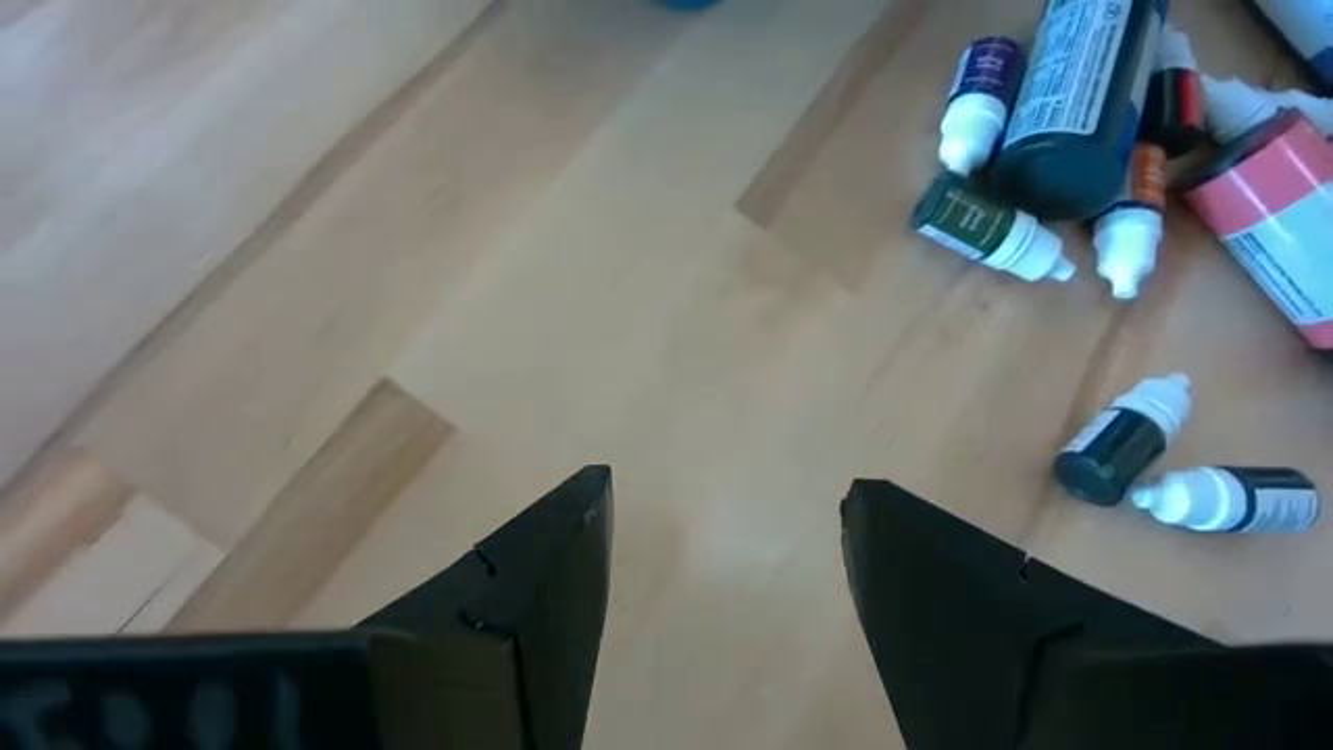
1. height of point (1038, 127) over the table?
approx. 2.7 cm
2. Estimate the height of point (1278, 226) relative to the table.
approx. 2.3 cm
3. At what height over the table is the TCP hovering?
approx. 6.5 cm
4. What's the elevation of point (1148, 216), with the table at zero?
approx. 1.7 cm
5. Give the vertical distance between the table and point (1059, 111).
approx. 3.0 cm
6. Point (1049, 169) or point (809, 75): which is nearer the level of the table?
point (809, 75)
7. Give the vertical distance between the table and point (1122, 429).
approx. 1.6 cm
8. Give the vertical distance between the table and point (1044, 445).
approx. 0.0 cm
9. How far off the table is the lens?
approx. 17.3 cm
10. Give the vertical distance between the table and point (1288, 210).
approx. 2.7 cm
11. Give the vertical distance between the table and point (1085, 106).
approx. 3.3 cm
